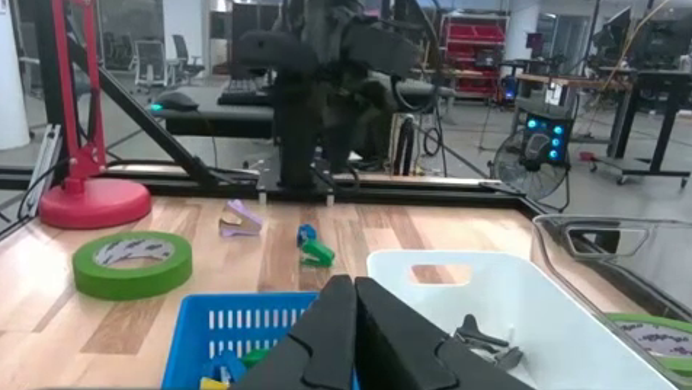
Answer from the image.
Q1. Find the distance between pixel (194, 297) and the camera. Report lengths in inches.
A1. Approx. 13.6 inches

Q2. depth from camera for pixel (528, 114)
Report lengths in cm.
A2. Approx. 359.8 centimeters

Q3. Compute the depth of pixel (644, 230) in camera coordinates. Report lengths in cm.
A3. Approx. 46.8 centimeters

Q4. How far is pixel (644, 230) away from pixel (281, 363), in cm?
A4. Approx. 49.9 centimeters

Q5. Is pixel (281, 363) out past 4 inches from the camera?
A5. No

